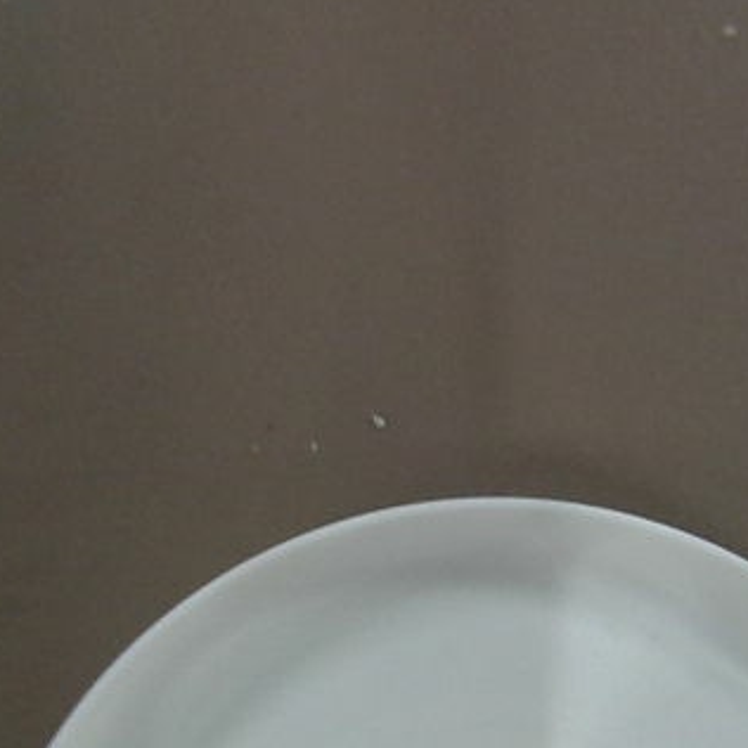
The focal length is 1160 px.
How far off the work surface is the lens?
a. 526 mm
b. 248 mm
b
